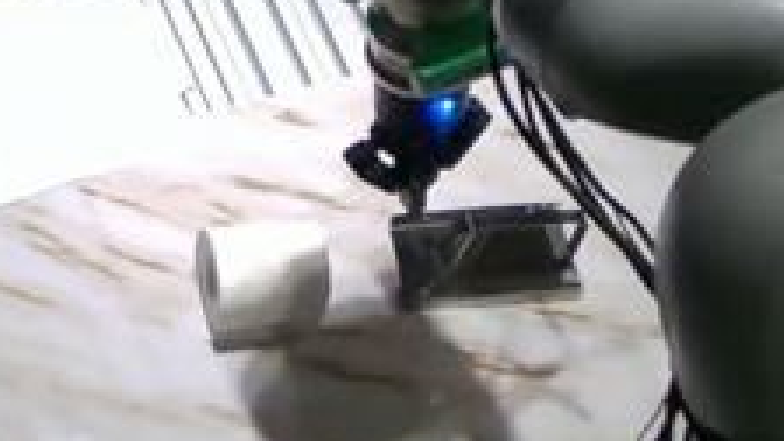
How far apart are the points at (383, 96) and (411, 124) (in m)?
0.031
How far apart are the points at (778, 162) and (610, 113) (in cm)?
15.9
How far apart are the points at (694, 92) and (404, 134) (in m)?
0.395
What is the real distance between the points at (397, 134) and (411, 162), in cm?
3.6
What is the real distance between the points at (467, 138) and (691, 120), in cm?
41.3
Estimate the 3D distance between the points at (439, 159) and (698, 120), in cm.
40.8
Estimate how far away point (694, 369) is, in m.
0.825
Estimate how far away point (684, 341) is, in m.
0.817
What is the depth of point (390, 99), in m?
1.217
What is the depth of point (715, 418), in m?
0.846
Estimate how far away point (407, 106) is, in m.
1.209
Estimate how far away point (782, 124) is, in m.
0.775
